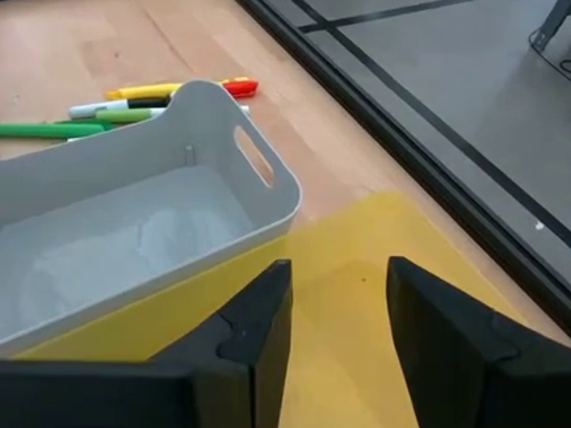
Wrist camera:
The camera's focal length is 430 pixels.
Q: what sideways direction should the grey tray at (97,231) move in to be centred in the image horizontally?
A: Right
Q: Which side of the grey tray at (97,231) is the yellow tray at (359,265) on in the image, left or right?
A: Right
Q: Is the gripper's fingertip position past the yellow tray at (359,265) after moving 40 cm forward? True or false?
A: True
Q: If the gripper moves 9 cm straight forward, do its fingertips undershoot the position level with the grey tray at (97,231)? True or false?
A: True
